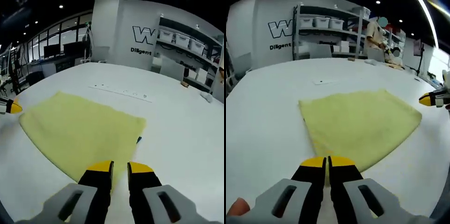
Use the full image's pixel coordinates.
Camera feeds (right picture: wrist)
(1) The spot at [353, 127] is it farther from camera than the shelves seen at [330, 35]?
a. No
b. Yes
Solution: a.
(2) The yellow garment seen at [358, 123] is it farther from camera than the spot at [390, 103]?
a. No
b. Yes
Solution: a.
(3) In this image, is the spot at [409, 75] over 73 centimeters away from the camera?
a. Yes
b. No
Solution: a.
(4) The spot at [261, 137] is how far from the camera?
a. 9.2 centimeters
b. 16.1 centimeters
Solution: b.
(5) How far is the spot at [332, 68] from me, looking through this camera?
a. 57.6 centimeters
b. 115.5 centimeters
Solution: a.
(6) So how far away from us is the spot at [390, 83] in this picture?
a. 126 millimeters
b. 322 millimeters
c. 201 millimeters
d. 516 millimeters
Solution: d.
